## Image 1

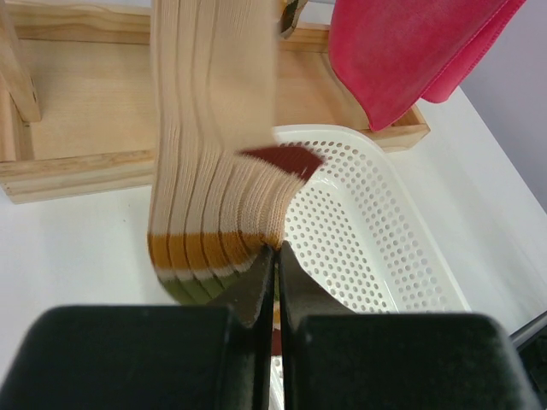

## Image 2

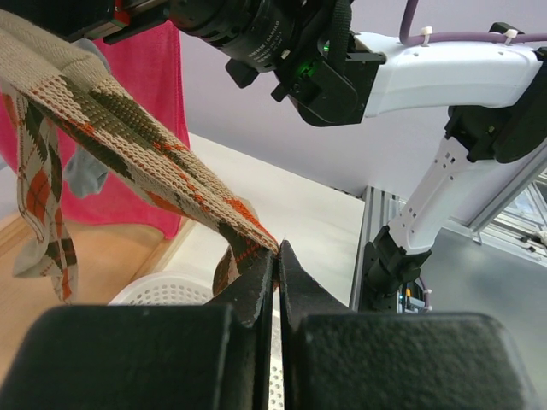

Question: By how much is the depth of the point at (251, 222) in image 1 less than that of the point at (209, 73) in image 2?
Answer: 671 millimeters

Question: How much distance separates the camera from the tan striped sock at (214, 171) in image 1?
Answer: approx. 148 millimeters

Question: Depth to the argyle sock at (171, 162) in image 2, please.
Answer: approx. 129 millimeters

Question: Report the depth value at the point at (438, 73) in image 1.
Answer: approx. 406 millimeters

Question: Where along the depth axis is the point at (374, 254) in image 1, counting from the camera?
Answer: approx. 448 millimeters

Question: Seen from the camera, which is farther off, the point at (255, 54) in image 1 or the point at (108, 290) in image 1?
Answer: the point at (108, 290) in image 1

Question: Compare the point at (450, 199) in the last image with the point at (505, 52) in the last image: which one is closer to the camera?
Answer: the point at (505, 52) in the last image

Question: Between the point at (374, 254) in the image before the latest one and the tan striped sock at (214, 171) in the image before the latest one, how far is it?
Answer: approx. 348 millimeters

